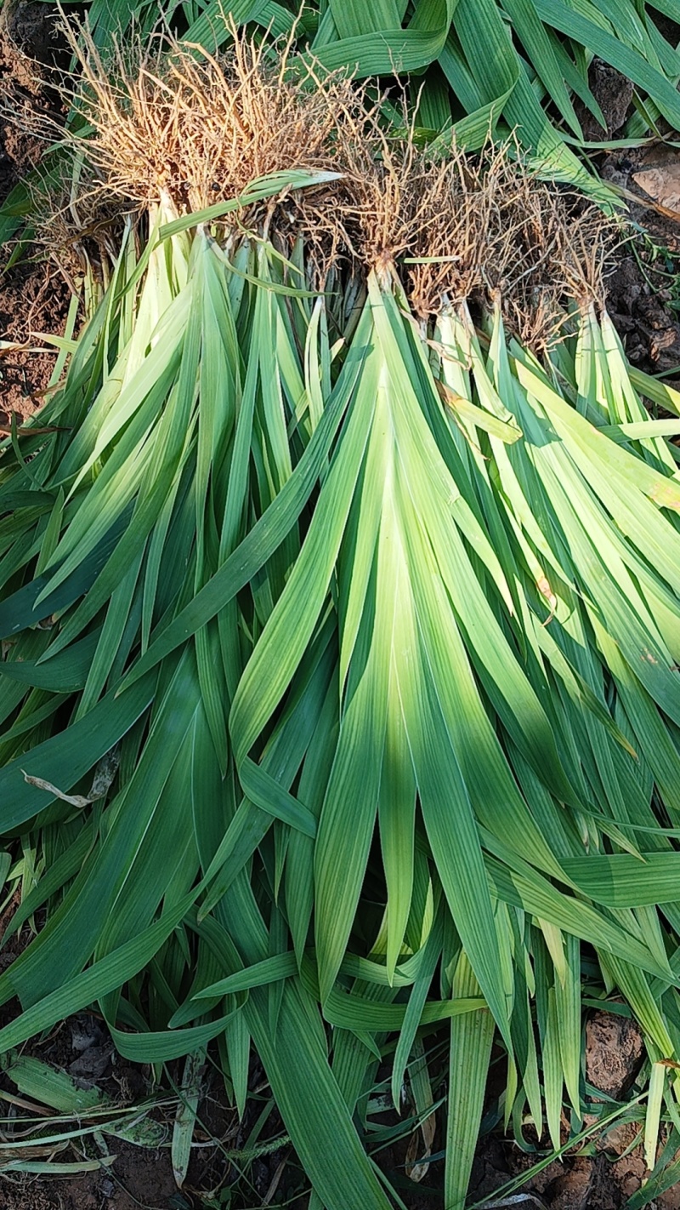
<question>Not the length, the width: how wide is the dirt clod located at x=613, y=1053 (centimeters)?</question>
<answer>Approx. 3.4 cm</answer>
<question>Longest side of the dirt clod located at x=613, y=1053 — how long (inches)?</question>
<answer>Approx. 2.0 in</answer>
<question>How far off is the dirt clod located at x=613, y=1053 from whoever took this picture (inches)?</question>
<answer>Approx. 26.8 in</answer>
